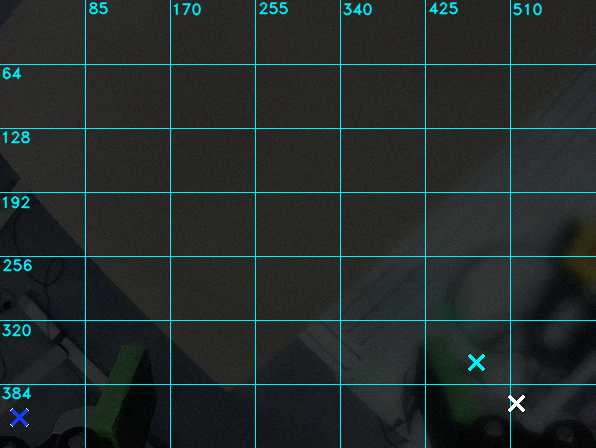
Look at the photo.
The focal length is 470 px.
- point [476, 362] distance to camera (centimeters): 64.3
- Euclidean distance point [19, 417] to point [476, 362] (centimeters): 189.7
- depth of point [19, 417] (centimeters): 167.9
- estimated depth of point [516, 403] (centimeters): 70.6
